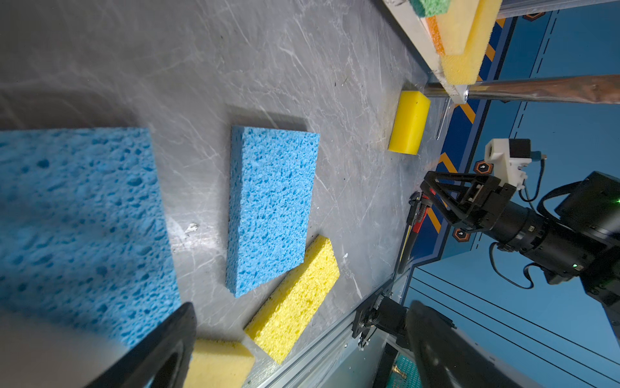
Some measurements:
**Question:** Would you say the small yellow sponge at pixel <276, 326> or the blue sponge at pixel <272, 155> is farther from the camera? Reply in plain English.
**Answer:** The small yellow sponge sits farther back.

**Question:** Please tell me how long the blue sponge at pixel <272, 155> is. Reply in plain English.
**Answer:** That's around 0.118 metres.

